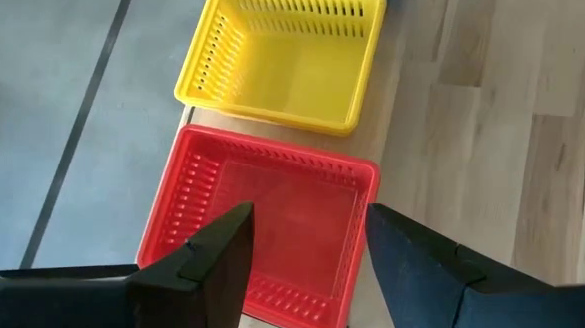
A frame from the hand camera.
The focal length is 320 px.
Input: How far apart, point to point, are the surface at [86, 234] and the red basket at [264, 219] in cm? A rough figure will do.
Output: Around 140 cm.
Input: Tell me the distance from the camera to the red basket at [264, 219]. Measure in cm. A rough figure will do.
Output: The red basket at [264, 219] sits about 31 cm away.
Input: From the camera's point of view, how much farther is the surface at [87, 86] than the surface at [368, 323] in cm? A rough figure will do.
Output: It's 128 cm farther away.
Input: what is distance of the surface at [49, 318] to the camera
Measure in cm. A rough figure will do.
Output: Its depth is about 3 cm.
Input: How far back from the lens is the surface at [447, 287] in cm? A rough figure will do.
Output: Maybe 6 cm.
